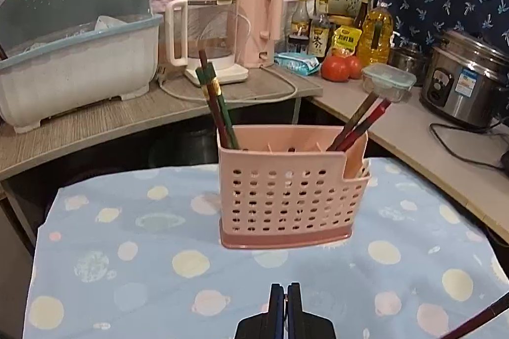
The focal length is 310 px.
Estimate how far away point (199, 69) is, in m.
0.290
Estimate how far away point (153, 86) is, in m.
0.638
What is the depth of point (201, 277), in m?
0.350
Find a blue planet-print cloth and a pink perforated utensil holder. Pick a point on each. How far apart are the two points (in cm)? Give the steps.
Blue planet-print cloth: pixel (134, 281), depth ≈ 32.9 cm
Pink perforated utensil holder: pixel (288, 194), depth ≈ 35.0 cm
Offset across the image ≈ 21.2 cm
Depth offset = 35.0 - 32.9 = 2.1 cm
Total distance = sqrt(offset across the image^2 + depth offset^2) = sqrt(21.2^2 + 2.1^2) = 21.3 cm
